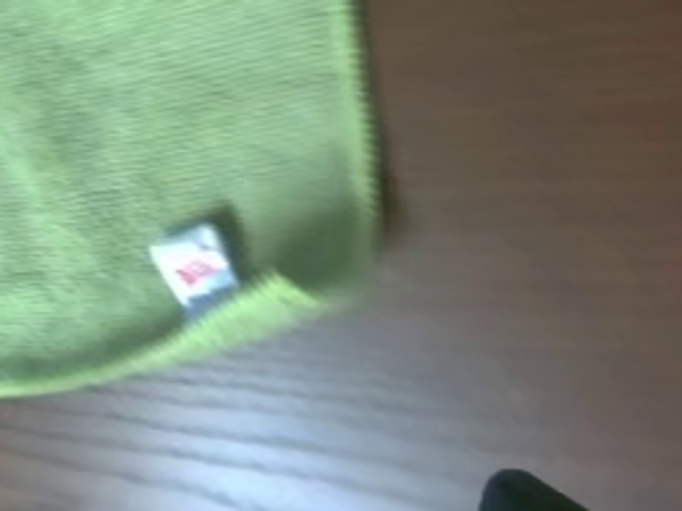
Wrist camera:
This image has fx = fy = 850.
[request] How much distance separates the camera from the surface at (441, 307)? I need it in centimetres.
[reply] About 23.2 centimetres
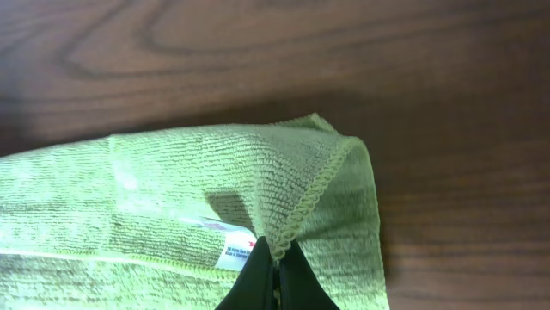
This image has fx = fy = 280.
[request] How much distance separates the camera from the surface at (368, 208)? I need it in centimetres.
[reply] About 13.5 centimetres
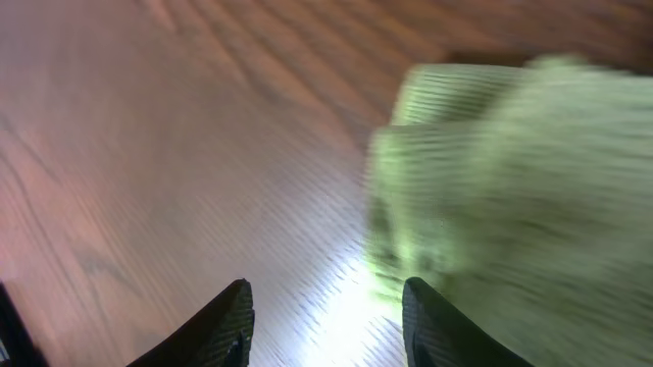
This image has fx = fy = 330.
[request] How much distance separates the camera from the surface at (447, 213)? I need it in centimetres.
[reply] About 12.8 centimetres
